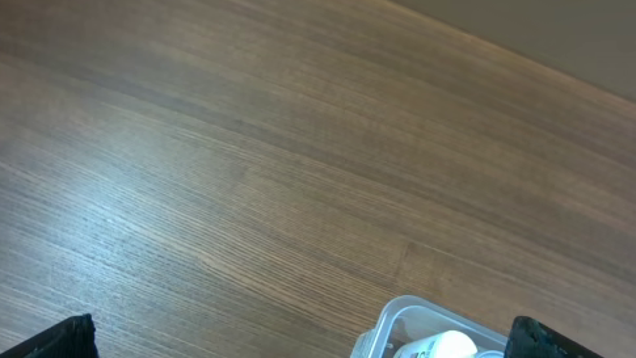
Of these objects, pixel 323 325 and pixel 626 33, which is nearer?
pixel 323 325

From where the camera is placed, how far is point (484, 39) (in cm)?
51.4

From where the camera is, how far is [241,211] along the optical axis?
375mm

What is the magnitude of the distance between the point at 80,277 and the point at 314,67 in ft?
0.981

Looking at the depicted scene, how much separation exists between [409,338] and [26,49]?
0.452 m

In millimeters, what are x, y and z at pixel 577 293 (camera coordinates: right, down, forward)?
(238, 105, 393)

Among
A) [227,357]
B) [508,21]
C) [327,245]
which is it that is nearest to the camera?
[227,357]

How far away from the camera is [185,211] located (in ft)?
1.204

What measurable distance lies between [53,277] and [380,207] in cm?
28.3

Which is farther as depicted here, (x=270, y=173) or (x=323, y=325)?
(x=270, y=173)

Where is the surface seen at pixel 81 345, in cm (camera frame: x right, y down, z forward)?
(-5.0, 3.5, 8.7)

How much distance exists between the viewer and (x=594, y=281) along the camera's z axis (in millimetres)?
401

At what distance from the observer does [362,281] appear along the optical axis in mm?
366

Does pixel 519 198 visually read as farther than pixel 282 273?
Yes

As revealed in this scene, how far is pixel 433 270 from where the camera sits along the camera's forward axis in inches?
14.97

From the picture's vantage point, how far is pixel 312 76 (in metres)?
0.452

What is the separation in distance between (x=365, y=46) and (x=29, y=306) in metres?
0.404

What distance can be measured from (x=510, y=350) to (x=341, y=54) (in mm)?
416

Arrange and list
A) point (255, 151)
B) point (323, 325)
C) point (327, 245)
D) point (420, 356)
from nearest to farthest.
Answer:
point (420, 356)
point (323, 325)
point (327, 245)
point (255, 151)

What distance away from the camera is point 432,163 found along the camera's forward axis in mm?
429

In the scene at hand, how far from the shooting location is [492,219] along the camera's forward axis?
41.2 cm

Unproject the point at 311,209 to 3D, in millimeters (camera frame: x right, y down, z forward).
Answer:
(-6, 27, 387)

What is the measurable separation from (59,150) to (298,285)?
245 mm
